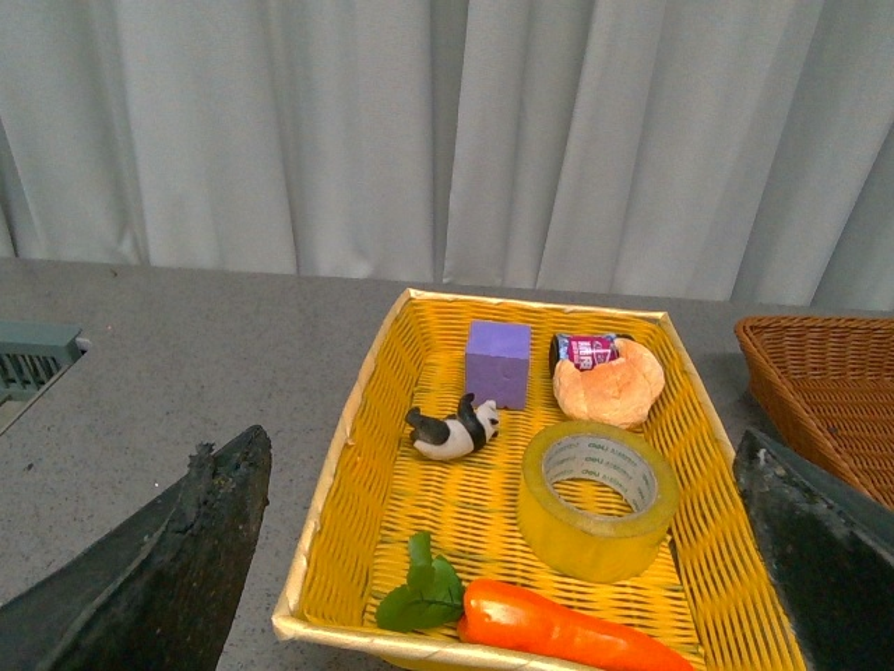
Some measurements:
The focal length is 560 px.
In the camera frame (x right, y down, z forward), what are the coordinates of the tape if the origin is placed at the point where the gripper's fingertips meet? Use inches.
3.4, 4.4, 9.9
